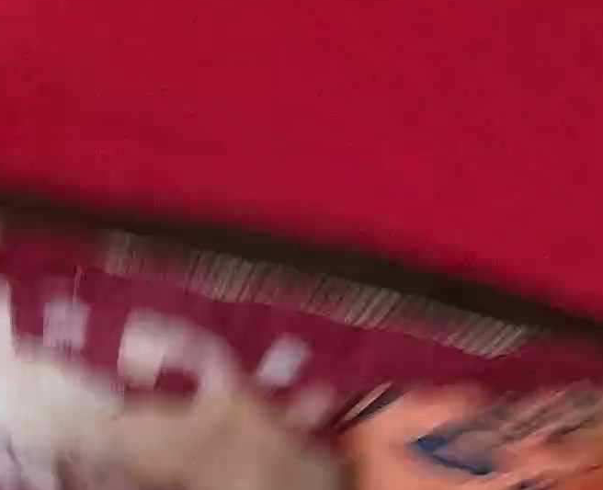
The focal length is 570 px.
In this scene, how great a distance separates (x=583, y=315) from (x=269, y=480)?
195mm

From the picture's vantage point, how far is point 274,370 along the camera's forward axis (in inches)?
8.42

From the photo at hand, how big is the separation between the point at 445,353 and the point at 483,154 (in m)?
0.102

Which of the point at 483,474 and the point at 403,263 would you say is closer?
the point at 483,474

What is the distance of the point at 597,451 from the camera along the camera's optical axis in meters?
0.180

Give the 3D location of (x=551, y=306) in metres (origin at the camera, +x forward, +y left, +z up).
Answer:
(0.276, -0.131, -0.029)

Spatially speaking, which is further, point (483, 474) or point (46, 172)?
point (46, 172)

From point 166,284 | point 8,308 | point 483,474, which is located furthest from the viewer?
point 166,284

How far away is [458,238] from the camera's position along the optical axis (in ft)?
0.901

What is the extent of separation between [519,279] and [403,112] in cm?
10.3

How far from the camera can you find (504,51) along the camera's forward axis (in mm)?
267

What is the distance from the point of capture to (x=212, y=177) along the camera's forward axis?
275mm

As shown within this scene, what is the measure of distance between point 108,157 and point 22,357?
0.120 metres

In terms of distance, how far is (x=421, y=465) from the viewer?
6.47 inches

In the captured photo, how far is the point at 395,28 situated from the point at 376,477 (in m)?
0.212

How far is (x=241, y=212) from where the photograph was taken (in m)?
0.276

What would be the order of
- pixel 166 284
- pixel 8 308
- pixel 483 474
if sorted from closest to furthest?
pixel 483 474
pixel 8 308
pixel 166 284

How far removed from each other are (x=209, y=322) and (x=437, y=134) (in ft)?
0.464

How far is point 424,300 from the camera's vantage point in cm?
27.9

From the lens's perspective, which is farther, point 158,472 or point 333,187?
point 333,187

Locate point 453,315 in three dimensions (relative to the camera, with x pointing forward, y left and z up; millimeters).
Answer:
(275, -76, -34)

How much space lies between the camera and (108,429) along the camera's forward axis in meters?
0.173

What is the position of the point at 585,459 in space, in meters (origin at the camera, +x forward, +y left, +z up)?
(0.177, -0.104, -0.075)
